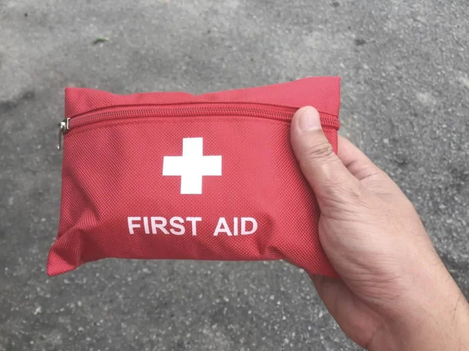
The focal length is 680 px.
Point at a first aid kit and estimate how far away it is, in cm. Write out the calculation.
Position in the image: (189, 175)
Endpoints: (62, 187), (335, 150)
Size in the image = √((335 - 62)² + (187 - 150)²) = 275 px
Actual size ≈ 17.4 cm
Depth = focal length × actual size / size in the image = 680 × 17.4 / 275 = 43.0 cm
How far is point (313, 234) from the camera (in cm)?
42.9
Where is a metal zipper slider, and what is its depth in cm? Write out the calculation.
Position in the image: (62, 131)
Endpoints: (58, 148), (66, 118)
Size in the image = √((66 - 58)² + (148 - 118)²) = 31 px
Actual size ≈ 2.1 cm
Depth = focal length × actual size / size in the image = 680 × 2.1 / 31 = 46.1 cm
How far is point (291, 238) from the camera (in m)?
0.424
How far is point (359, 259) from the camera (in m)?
0.432
